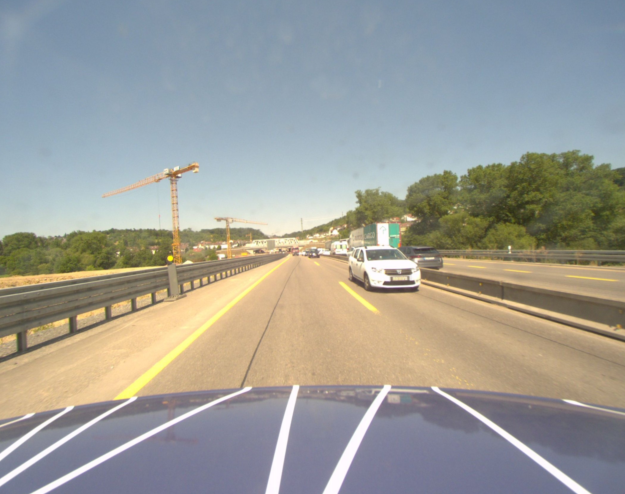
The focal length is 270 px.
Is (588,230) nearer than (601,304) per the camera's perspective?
No

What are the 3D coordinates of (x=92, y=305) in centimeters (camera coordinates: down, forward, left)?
(129, 560, 484)

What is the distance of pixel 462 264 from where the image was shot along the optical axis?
765 inches

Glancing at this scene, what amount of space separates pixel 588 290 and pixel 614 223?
256 ft

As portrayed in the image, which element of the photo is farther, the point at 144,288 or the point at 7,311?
the point at 144,288

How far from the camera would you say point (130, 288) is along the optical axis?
6921mm

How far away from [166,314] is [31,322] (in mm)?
3020

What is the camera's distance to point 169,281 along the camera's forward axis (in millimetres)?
8705

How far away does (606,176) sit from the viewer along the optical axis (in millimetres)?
72494

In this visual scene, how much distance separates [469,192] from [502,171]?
893 centimetres

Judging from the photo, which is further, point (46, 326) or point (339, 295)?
point (339, 295)

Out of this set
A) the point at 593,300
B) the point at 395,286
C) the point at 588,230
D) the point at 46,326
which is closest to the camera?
the point at 46,326

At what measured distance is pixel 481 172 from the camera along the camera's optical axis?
7966 cm

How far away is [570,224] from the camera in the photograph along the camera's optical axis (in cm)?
6784

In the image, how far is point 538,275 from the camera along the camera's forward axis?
13063 mm

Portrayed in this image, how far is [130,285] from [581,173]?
101439 millimetres

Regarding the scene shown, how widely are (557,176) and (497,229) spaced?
1863 centimetres

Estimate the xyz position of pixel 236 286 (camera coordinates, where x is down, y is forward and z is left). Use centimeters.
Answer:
(183, 1240, 364)

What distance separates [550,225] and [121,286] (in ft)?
297

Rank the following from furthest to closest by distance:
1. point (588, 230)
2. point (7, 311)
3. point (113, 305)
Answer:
1. point (588, 230)
2. point (113, 305)
3. point (7, 311)

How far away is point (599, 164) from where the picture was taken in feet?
248

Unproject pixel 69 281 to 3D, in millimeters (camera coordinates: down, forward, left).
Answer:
(1805, 13262, 12697)

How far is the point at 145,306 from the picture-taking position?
8250 millimetres
